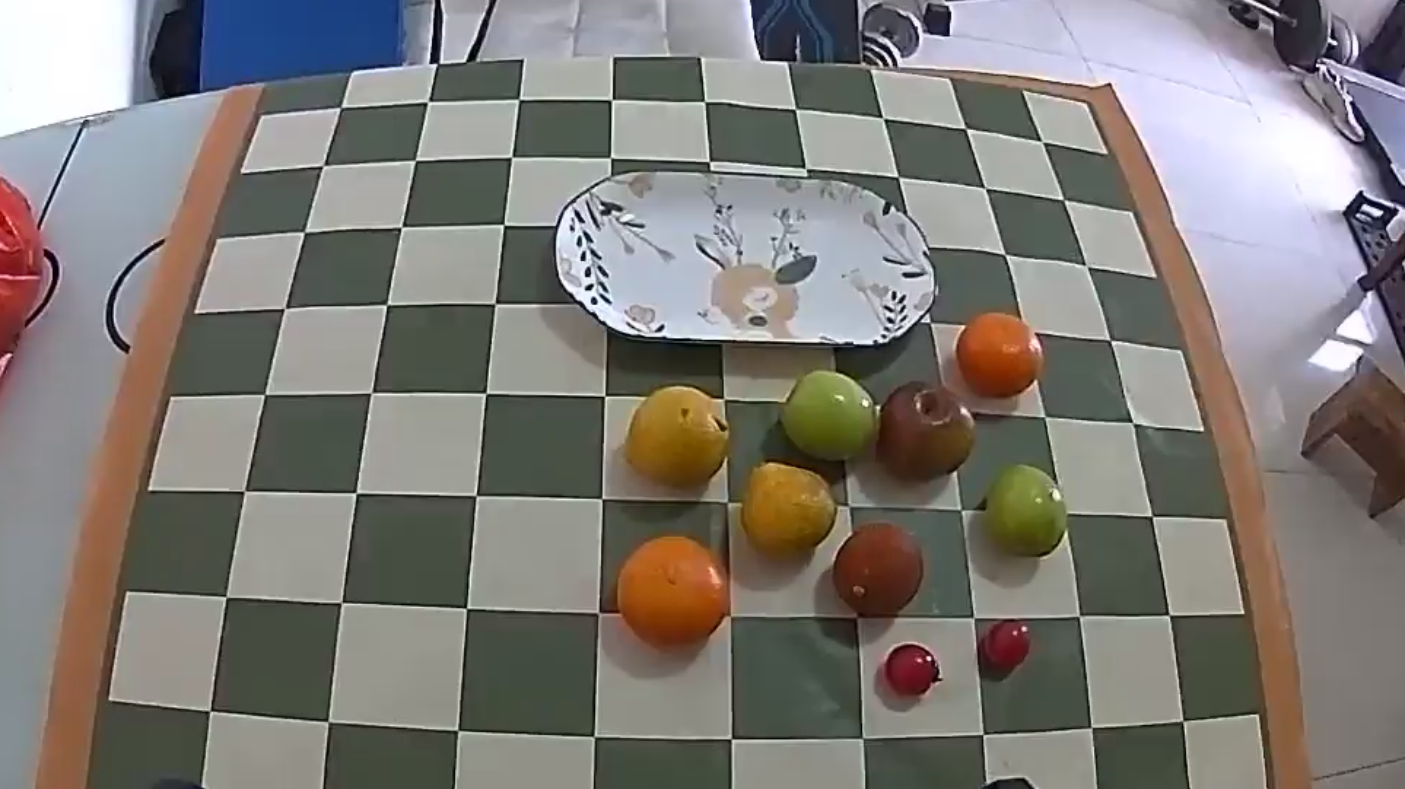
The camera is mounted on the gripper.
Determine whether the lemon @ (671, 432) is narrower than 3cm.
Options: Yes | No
No

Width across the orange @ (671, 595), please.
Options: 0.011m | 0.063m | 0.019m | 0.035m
0.063m

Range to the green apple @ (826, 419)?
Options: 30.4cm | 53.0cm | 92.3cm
53.0cm

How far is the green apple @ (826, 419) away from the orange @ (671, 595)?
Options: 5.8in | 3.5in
5.8in

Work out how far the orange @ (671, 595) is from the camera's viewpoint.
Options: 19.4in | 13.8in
19.4in

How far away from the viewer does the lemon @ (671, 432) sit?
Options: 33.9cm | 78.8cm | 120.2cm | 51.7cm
51.7cm

